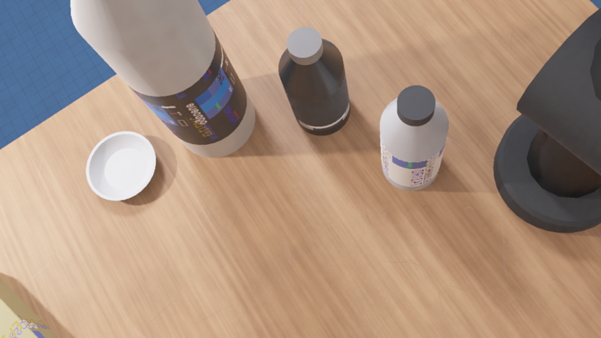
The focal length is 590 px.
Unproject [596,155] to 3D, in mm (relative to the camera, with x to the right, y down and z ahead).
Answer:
(204, -9, 407)

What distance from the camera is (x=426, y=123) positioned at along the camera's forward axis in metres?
0.474

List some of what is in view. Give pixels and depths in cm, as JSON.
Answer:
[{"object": "bowl", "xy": [121, 165], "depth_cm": 64.6}, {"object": "bottle", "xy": [412, 138], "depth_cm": 48.3}]

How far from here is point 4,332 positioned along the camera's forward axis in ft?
1.857

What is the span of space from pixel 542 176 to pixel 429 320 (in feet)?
0.548

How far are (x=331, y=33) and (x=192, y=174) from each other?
0.724 ft

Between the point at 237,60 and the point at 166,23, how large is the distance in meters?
0.256

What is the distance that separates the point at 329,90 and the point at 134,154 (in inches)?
9.59

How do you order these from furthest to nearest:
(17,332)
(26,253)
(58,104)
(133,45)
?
(58,104) > (26,253) > (17,332) > (133,45)

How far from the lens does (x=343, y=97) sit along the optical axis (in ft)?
1.884

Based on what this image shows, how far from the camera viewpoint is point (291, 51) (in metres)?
0.502

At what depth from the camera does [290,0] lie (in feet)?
2.248

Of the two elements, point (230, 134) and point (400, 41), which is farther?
point (400, 41)

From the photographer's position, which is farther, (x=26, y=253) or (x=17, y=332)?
(x=26, y=253)

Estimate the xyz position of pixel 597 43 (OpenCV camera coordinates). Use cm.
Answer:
(19.5, -8.3, 38.8)

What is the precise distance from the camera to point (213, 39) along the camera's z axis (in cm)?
49.5

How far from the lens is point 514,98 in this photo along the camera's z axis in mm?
608

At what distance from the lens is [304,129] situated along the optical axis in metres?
0.626
